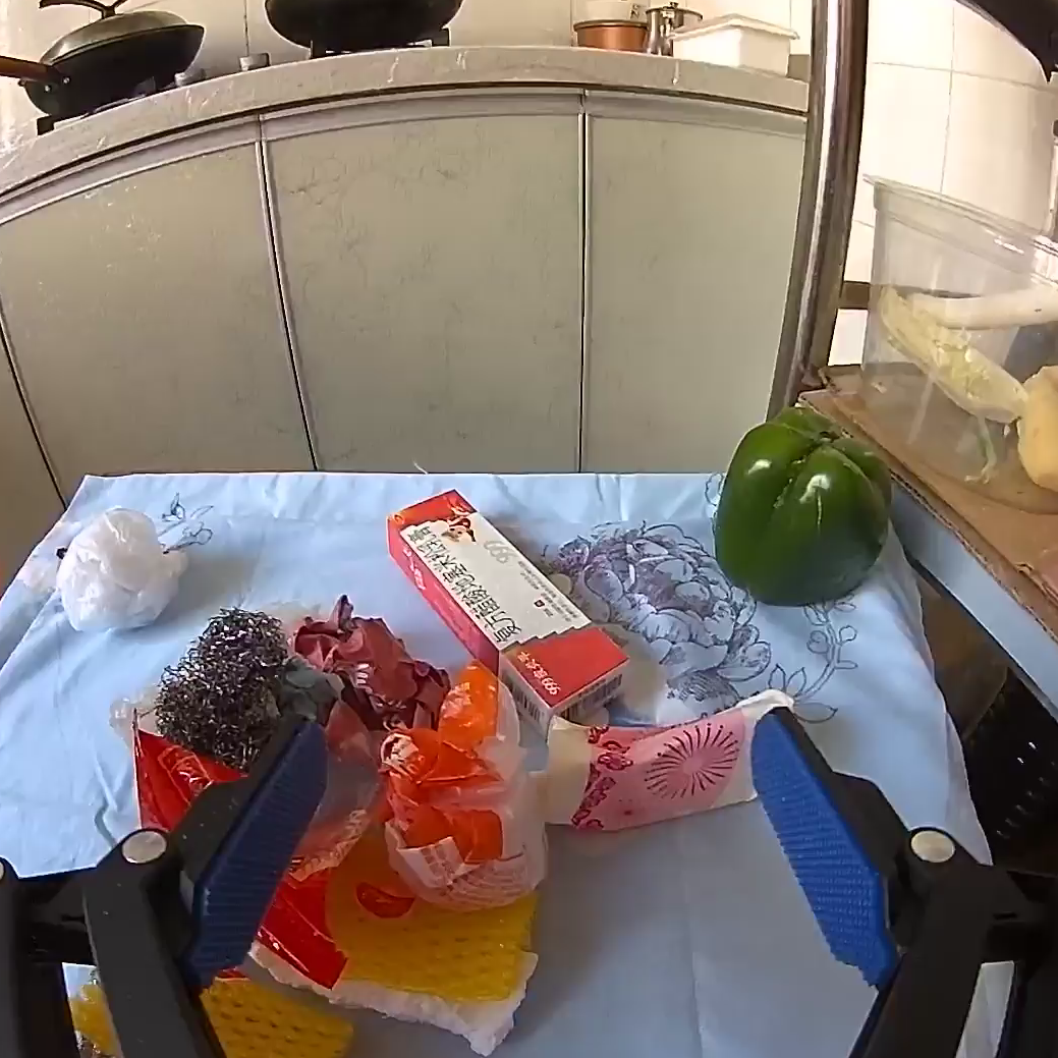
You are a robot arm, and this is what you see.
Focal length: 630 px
> Hey, how wide's the cardboard box @ (x=499, y=605)?
4.6 centimeters
> The cardboard box @ (x=499, y=605) is how far from the camera?
The cardboard box @ (x=499, y=605) sits about 26.5 centimeters away.
